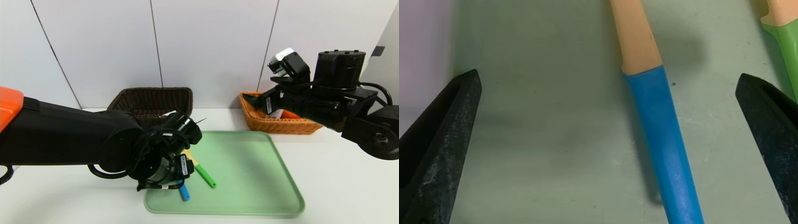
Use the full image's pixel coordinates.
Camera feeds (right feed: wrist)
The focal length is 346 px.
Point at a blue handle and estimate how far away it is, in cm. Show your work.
Location: (662, 150)
Edges: (651, 161), (685, 152)
Apparent size = √((685 − 651)² + (161 − 152)²) = 35 px
Real size ≈ 1.4 cm
Depth = focal length × real size ÷ apparent size = 346 × 1.4 ÷ 35 = 13.8 cm
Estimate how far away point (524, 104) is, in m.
0.137
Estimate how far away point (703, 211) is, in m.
0.162
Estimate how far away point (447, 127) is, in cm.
9.1
